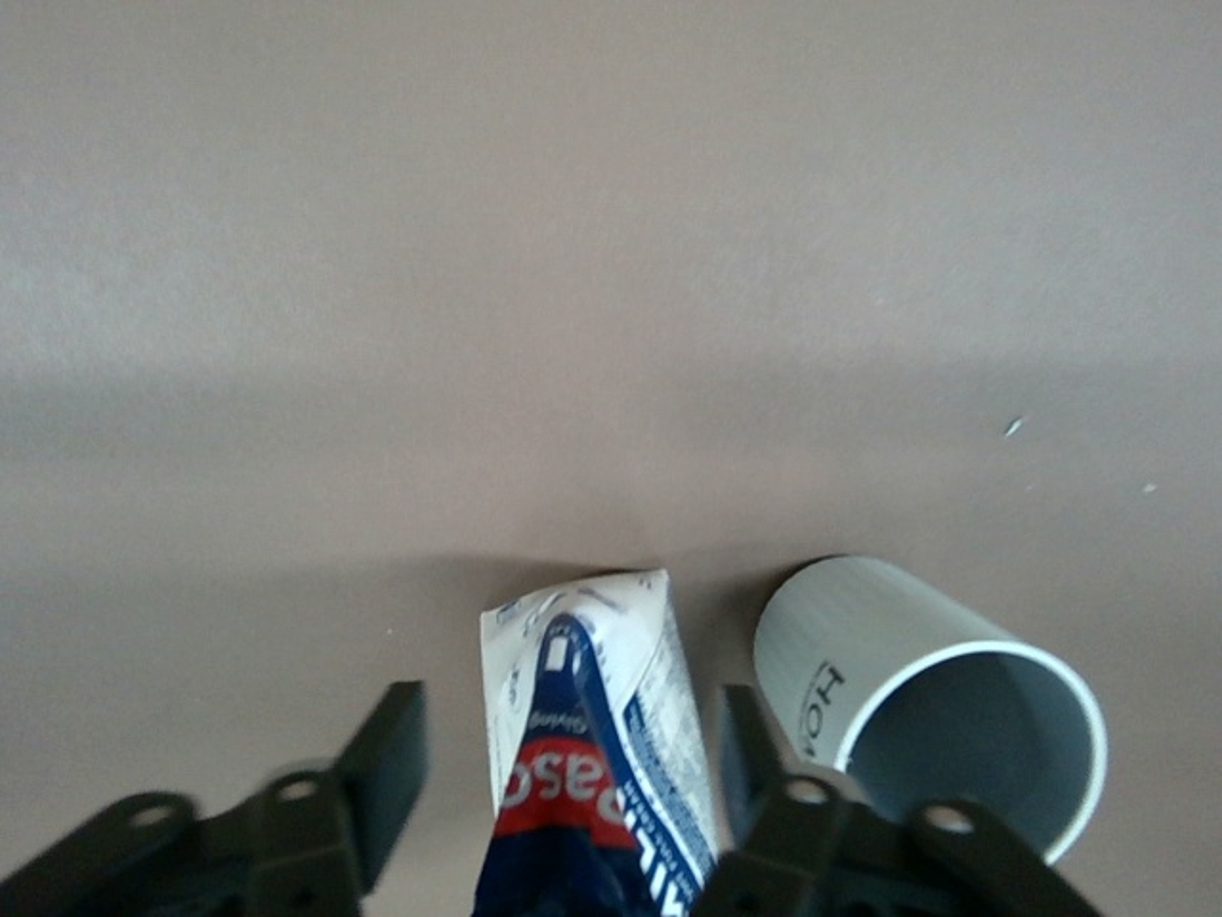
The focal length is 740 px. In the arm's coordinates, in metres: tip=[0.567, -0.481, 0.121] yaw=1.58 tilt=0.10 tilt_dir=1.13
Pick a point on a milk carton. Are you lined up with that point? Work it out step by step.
Milk carton: at (589, 761)
Where the gripper would land: (570, 746)
Error right in the image ≈ 0.003 m
Error up in the image ≈ 0.011 m (measured in the arm's xy plane; from this camera angle, the point appears below the landing spot)
Image right, in the arm's axes = (cos(yaw), sin(yaw)) = (cos(1.58), sin(1.58)) = (-0.009, 1.000)
Image up, in the arm's axes = (-sin(yaw), cos(yaw)) = (-1.000, -0.009)
Move = error right × image right + error up × image up = 0.003 × (-0.009, 1.000) + 0.011 × (-1.000, -0.009) = (-0.011, 0.003) m
New position = tip + move = (0.567, -0.481) + (-0.011, 0.003) = (0.556, -0.478) m
Length of the move = √((-0.011)² + 0.003²) = 0.011 m
Lined up (within 0.02 m)? 0.011 < 0.02, so yes
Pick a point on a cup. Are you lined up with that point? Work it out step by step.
Cup: at (930, 711)
Where the gripper would land: (570, 746)
Error right in the image ≈ 0.141 m
Error up in the image ≈ -0.050 m (measured in the arm's xy plane; from this camera angle, the point appears above the landing spot)
Image right, in the arm's axes = (cos(yaw), sin(yaw)) = (cos(1.58), sin(1.58)) = (-0.009, 1.000)
Image up, in the arm's axes = (-sin(yaw), cos(yaw)) = (-1.000, -0.009)
Move = error right × image right + error up × image up = 0.141 × (-0.009, 1.000) + (-0.050) × (-1.000, -0.009) = (0.049, 0.141) m
New position = tip + move = (0.567, -0.481) + (0.049, 0.141) = (0.616, -0.340) m
Length of the move = √(0.049² + 0.141²) = 0.149 m
Lined up (within 0.02 m)? 0.149 ≥ 0.02, so no
